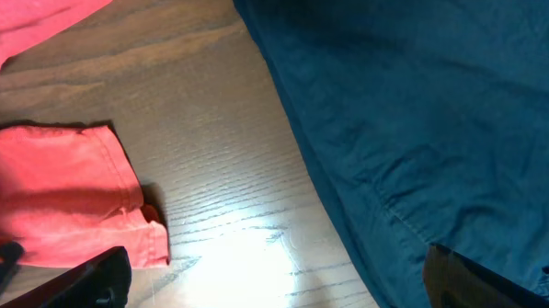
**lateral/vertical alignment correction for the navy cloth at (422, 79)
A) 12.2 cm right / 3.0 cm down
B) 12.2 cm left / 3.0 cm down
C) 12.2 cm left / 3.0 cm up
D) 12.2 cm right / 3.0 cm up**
D

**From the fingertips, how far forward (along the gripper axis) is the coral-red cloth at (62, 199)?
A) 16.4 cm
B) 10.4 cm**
A

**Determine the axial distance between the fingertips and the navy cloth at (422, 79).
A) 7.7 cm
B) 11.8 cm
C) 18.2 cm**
C

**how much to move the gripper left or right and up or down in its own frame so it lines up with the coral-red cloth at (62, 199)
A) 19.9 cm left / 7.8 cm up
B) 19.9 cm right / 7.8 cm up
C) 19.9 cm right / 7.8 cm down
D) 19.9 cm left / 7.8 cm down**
D

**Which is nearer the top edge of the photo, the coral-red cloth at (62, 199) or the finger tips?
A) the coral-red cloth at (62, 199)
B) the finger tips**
A

